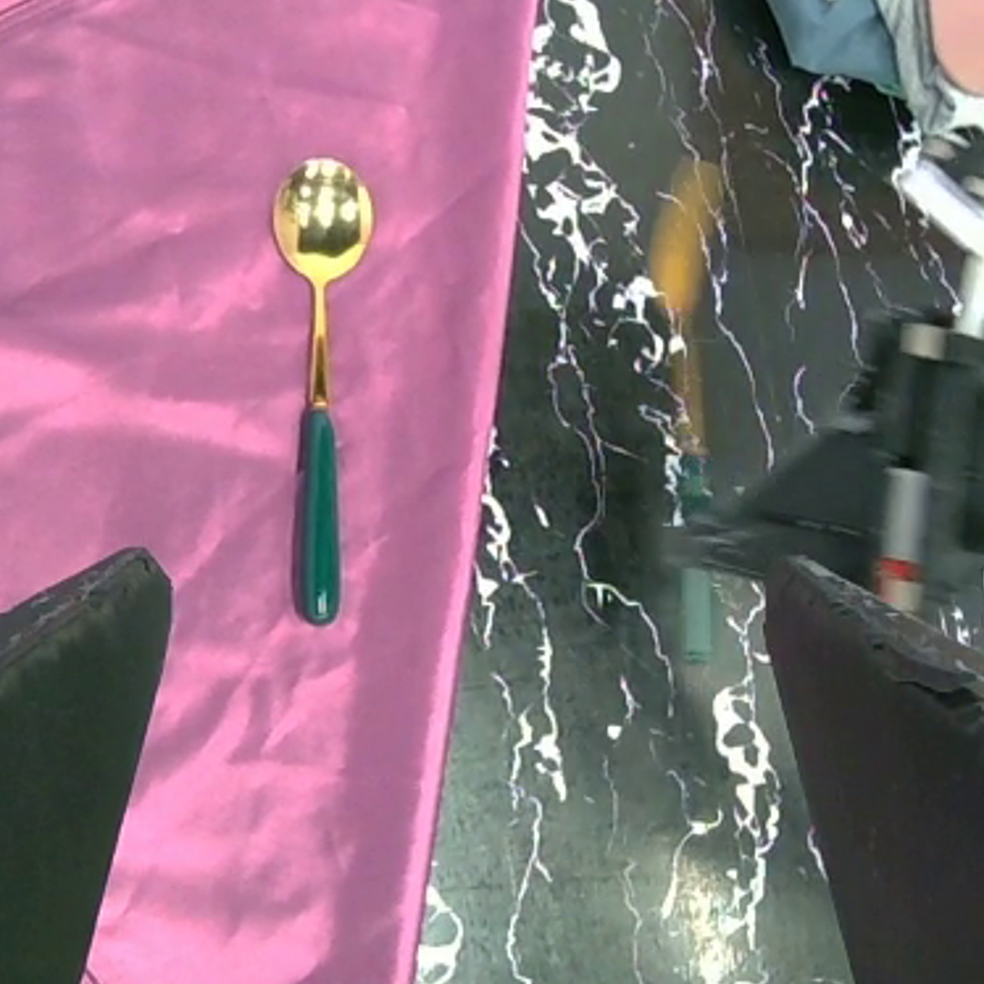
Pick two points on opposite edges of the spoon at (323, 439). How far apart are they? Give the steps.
Real span ≈ 18.7 cm
Edges: (323, 159), (323, 622)
Span in the image = 622 − 159 = 463 px
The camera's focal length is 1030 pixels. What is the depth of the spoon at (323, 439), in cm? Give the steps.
Depth = focal length × real span / span in the image = 1030 × 18.7 / 463 = 41.6 cm
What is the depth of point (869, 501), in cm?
34.9
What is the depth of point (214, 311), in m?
0.399
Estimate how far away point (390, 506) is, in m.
0.412
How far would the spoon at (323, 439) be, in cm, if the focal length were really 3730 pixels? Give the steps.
Depth = focal length × real span / span in the image = 3730 × 18.7 / 463 = 150.7 cm
